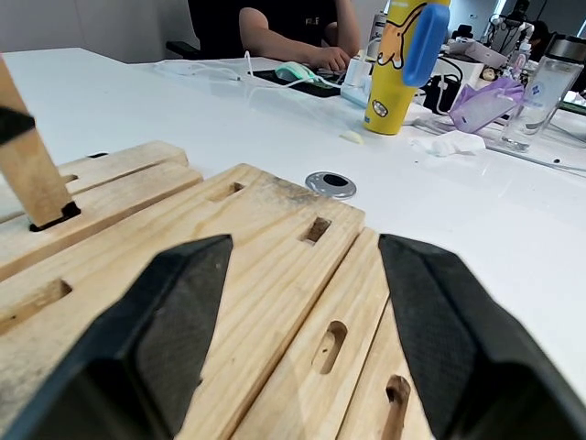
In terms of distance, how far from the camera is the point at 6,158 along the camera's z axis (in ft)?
0.455

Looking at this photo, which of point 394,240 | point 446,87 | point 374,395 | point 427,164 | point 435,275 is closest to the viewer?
point 435,275

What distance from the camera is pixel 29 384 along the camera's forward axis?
0.105 m

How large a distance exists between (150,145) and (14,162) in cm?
14.9

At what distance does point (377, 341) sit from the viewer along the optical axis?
0.145m

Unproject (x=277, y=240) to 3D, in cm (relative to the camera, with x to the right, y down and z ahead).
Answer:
(-1.3, 0.5, 19.3)

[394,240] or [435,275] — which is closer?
[435,275]

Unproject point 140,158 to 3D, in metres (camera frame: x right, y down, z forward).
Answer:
(-0.143, -0.070, 0.257)

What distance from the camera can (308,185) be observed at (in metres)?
0.313

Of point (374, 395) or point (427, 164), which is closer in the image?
point (374, 395)

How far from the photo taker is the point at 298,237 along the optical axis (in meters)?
0.200

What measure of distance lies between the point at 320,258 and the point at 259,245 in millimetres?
42

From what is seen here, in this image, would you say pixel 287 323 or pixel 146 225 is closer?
pixel 287 323

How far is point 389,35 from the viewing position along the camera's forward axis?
0.422 m

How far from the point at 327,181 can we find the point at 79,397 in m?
0.301

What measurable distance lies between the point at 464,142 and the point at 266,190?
0.411 meters

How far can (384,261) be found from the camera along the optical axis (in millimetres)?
99

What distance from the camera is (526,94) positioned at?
0.490m

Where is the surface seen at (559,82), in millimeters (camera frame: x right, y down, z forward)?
(442, -255, 456)

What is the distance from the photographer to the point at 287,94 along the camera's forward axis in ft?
2.045

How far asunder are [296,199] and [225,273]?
0.151 metres

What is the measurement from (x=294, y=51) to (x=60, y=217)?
941 mm

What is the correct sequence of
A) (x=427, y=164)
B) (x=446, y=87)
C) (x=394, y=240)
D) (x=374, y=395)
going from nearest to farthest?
1. (x=394, y=240)
2. (x=374, y=395)
3. (x=427, y=164)
4. (x=446, y=87)
